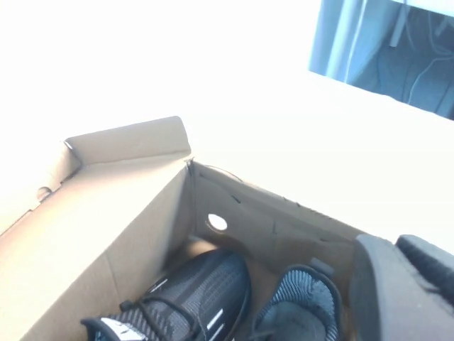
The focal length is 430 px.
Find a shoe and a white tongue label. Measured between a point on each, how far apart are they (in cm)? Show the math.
Shoe: at (303, 310), depth ≈ 38.0 cm
White tongue label: at (118, 327), depth ≈ 34.0 cm
Difference in the image plane ≈ 15.2 cm
Depth difference = 38.0 − 34.0 = 4.0 cm
Total distance = √(difference in the image plane² + depth difference²) = √(15.2² + 4.0²) = 15.7 cm
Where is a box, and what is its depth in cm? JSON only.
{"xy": [122, 205], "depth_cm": 41.3}
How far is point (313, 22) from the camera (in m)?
1.114
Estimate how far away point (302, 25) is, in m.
1.067
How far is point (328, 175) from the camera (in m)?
0.613
